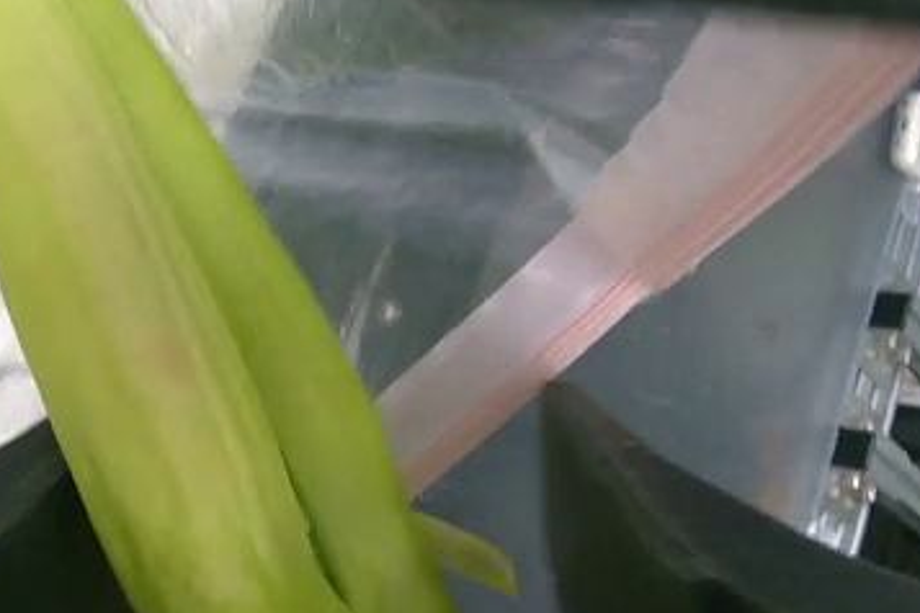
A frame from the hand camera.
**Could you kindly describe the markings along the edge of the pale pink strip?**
Thin, reddish lengthwise lines.

**how much left or right till im lined up with the point at <70, 238>**
2.3 cm left or so.

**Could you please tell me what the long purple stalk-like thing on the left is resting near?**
It's actually green, not purple; it's near clear plastic.

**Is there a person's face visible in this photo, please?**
No, there isn't.

